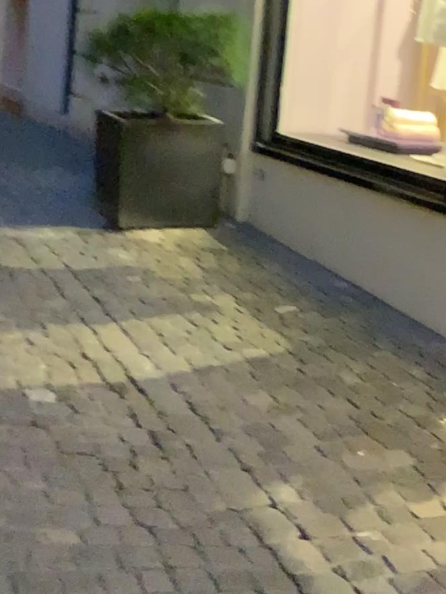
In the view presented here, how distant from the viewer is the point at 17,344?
395 centimetres

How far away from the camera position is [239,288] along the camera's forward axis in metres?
5.02

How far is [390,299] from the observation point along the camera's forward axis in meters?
4.73

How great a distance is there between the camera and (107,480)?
3.03 meters

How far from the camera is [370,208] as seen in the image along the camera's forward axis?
16.0 ft

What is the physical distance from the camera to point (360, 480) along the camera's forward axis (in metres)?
3.21

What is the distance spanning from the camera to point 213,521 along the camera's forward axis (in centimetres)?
289

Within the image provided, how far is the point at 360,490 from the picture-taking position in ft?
10.3

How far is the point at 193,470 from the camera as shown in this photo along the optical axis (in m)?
3.18
